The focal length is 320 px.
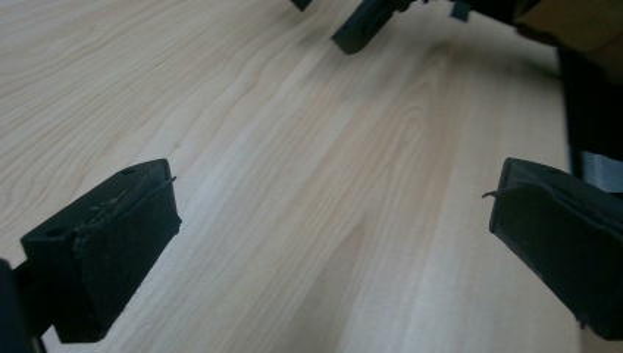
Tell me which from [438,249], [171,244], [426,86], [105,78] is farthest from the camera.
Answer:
[426,86]

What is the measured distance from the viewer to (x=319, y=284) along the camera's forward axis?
14.8cm

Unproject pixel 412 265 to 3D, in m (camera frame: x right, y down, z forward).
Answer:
(0.052, 0.046, 0.163)

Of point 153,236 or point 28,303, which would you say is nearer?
point 28,303

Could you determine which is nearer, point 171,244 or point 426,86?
point 171,244

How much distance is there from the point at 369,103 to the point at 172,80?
0.138m

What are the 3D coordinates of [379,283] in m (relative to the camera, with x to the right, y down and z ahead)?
(0.034, 0.052, 0.154)

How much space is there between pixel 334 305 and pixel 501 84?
0.261 m

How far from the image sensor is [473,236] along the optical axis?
0.181 metres

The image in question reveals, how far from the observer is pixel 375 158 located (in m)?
0.203

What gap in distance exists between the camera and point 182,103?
20.1 centimetres

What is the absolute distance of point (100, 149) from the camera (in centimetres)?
16.9

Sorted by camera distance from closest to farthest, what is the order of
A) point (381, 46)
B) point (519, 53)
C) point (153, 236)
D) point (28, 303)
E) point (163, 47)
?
point (28, 303) → point (153, 236) → point (163, 47) → point (381, 46) → point (519, 53)

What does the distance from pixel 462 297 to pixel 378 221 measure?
55 millimetres

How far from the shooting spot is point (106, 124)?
0.180 m

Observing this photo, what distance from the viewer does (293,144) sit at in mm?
197

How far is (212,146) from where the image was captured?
0.607 feet

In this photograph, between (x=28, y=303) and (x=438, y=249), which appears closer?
(x=28, y=303)

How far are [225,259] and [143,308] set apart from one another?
0.123 ft

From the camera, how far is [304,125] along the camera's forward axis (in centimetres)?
20.9

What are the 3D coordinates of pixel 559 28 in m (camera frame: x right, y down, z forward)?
(0.237, -0.140, 0.300)

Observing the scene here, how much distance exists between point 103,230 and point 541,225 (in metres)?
0.093

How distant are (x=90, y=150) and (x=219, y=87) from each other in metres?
0.087
